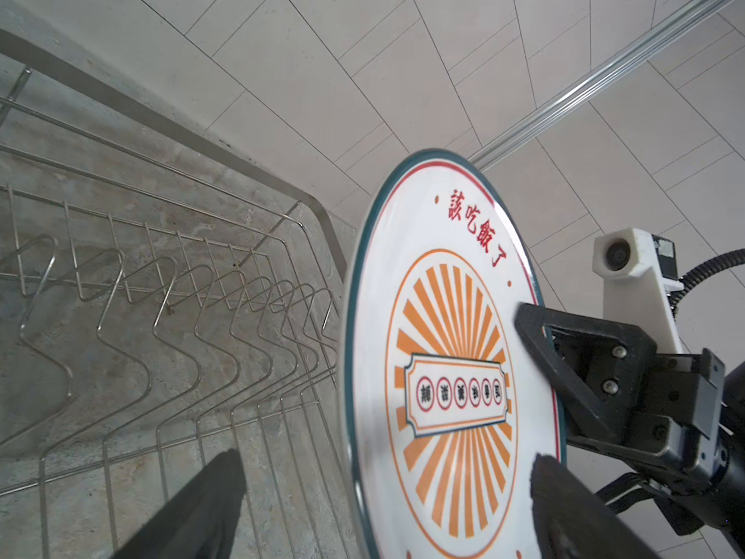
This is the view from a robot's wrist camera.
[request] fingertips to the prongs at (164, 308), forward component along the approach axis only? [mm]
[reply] 193
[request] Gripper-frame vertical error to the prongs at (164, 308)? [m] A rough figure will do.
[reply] down by 0.09
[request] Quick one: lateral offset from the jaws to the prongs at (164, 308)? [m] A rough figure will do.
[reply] left by 0.18
